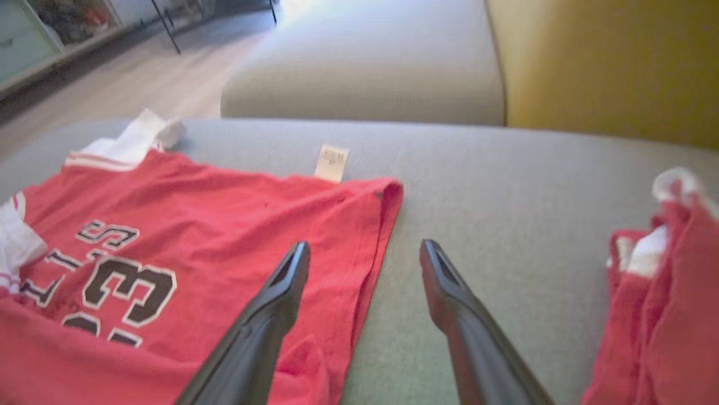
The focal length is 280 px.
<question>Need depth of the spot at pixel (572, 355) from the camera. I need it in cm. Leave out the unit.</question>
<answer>16.6</answer>
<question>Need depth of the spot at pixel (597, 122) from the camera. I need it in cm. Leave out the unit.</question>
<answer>39.3</answer>
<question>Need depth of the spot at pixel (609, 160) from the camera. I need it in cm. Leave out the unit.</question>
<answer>28.4</answer>
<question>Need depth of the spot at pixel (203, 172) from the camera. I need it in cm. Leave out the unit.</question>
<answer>28.2</answer>
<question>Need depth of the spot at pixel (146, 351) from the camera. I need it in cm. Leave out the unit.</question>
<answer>17.6</answer>
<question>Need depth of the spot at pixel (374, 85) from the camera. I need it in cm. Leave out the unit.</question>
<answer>49.5</answer>
